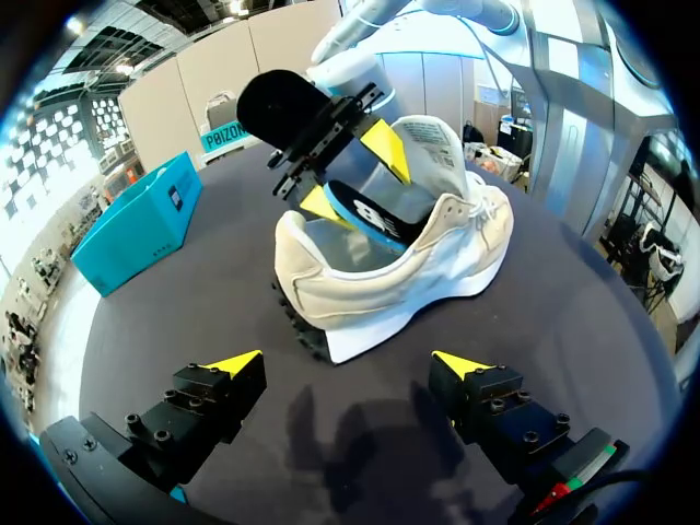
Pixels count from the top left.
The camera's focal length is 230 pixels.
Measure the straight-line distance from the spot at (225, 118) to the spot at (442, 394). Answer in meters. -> around 1.930 m
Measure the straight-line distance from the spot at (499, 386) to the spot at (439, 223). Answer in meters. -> around 0.109 m
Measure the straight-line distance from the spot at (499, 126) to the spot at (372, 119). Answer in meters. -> around 2.671 m
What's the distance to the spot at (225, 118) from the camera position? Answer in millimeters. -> around 1286 mm
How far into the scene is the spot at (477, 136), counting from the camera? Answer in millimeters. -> around 1960 mm
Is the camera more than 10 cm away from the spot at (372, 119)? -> yes
